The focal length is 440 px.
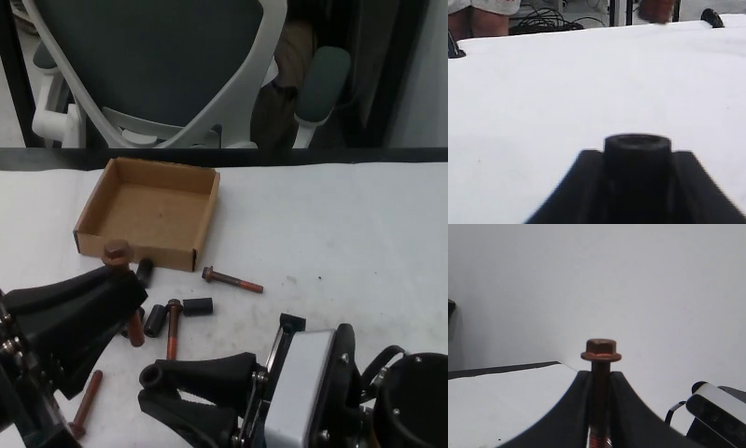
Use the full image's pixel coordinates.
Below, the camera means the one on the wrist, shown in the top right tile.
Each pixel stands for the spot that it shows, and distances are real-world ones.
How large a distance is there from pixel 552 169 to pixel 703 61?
29.9cm

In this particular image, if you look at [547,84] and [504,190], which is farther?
[547,84]

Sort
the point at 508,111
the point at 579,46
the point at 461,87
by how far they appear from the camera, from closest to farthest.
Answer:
the point at 508,111 → the point at 461,87 → the point at 579,46

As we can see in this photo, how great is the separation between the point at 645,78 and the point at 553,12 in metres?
2.348

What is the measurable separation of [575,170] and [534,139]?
1.087 ft

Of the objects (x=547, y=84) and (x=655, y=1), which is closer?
(x=655, y=1)

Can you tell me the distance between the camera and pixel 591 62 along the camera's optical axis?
1.914 feet

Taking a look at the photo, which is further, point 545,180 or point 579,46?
point 579,46

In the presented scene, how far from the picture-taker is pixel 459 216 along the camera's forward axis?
0.347 meters

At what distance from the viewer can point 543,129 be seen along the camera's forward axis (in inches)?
17.56

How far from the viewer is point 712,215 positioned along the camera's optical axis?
85mm

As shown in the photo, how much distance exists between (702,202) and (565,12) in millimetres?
2797

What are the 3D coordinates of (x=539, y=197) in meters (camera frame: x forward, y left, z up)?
(0.363, 0.044, -0.066)

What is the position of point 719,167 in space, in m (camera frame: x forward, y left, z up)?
(0.394, -0.109, -0.050)

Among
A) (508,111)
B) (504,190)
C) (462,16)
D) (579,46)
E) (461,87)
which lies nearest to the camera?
(504,190)

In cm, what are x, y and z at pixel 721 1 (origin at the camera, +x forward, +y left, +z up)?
(318.2, -93.1, 82.7)

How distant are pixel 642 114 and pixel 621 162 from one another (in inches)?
14.47

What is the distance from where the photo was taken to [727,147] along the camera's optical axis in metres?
0.420

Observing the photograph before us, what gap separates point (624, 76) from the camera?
55.0 cm

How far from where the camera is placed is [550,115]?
0.469 meters

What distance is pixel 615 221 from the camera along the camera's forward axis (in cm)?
10.8

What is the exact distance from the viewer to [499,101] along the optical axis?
492 mm

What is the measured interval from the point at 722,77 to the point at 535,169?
0.281 meters
